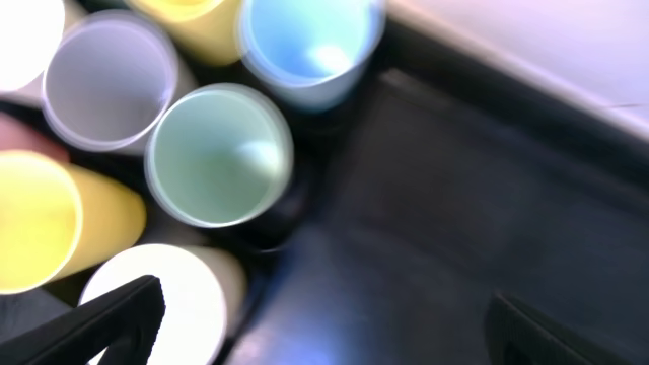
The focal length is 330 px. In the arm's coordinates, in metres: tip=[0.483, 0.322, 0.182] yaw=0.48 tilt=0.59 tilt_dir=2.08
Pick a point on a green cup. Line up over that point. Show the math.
Green cup: pixel (219, 153)
Where the gripper would land: (328, 250)
Gap right in the image ~ -0.079 m
Gap up in the image ~ 0.069 m
Image right, in the arm's axes = (cos(yaw), sin(yaw)) = (cos(0.48), sin(0.48)) = (0.887, 0.462)
Image up, in the arm's axes = (-sin(yaw), cos(yaw)) = (-0.462, 0.887)
Move = gap right * image right + gap up * image up = -0.079 * (0.887, 0.462) + 0.069 * (-0.462, 0.887) = (-0.102, 0.025) m
Target = tip + move = (0.483, 0.322) + (-0.102, 0.025) = (0.381, 0.347) m
Distance to move = sqrt((-0.102)**2 + 0.025**2) = 0.105 m
Lined up to begin with (within 0.02 m)? 0.105 >= 0.02, so no
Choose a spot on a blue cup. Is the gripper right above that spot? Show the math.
Blue cup: pixel (308, 41)
Where the gripper would land: (328, 250)
Gap right in the image ~ -0.017 m
Gap up in the image ~ 0.147 m
Image right, in the arm's axes = (cos(yaw), sin(yaw)) = (cos(0.48), sin(0.48)) = (0.887, 0.462)
Image up, in the arm's axes = (-sin(yaw), cos(yaw)) = (-0.462, 0.887)
Move = gap right * image right + gap up * image up = -0.017 * (0.887, 0.462) + 0.147 * (-0.462, 0.887) = (-0.083, 0.123) m
Target = tip + move = (0.483, 0.322) + (-0.083, 0.123) = (0.400, 0.445) m
Distance to move = sqrt((-0.083)**2 + 0.123**2) = 0.148 m
Lined up (within 0.02 m)? 0.148 >= 0.02, so no
